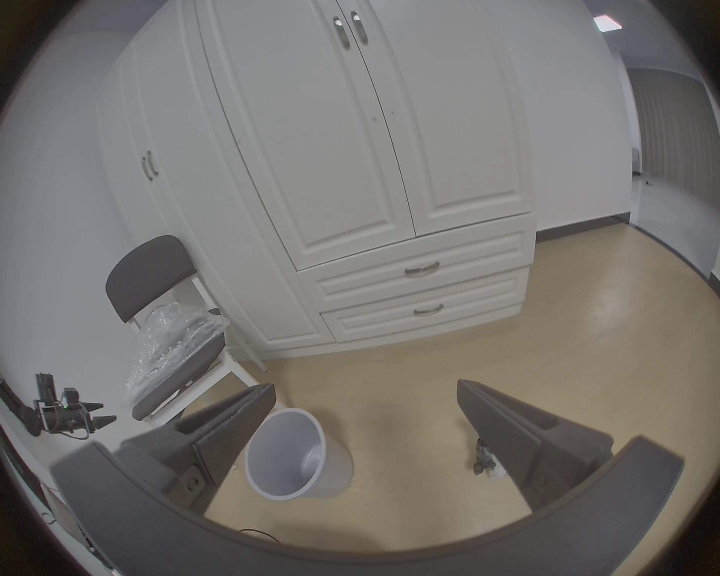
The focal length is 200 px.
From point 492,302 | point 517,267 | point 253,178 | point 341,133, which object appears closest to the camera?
point 341,133

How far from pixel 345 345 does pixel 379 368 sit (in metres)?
0.189

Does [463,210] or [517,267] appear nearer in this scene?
[463,210]

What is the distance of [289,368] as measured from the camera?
35.49 inches

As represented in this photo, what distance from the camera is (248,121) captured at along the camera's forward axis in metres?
0.391

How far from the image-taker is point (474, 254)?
555 millimetres

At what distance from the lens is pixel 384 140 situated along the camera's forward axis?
421mm

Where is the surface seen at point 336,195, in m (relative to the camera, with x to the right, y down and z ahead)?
(-0.064, -0.251, 0.508)

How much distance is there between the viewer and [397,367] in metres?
0.729

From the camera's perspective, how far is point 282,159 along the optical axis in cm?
45.6

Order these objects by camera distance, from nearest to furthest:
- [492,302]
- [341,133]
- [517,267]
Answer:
[341,133]
[517,267]
[492,302]

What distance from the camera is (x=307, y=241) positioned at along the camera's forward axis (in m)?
0.589

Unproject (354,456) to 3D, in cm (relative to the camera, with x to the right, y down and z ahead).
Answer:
(-1.7, 51.7, 49.5)

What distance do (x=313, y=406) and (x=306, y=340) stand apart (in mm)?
284

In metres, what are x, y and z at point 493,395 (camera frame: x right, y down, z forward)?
(0.055, 0.045, 0.066)

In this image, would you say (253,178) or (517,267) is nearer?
(253,178)

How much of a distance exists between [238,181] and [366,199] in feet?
1.264

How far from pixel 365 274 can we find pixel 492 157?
0.507m

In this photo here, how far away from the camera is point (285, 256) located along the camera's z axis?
620mm

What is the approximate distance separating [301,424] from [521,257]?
2.792 ft

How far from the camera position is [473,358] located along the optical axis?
0.639m

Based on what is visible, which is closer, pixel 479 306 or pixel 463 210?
pixel 463 210

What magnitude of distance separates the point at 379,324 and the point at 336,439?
44.4 centimetres
